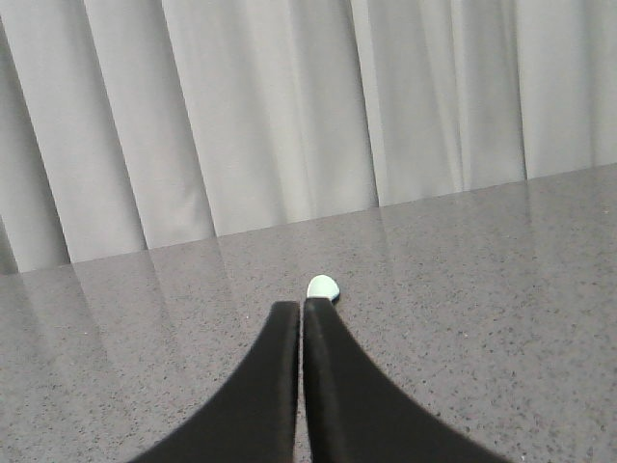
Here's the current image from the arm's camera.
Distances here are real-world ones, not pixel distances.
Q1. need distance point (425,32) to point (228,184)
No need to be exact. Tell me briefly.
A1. 38 cm or so.

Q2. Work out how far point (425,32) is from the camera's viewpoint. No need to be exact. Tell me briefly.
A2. I'd say 72 cm.

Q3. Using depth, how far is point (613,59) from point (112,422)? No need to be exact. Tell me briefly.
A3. Around 81 cm.

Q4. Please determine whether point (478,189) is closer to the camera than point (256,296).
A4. no

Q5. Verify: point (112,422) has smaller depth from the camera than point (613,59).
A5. yes

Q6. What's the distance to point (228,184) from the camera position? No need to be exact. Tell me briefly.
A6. Maybe 78 cm.

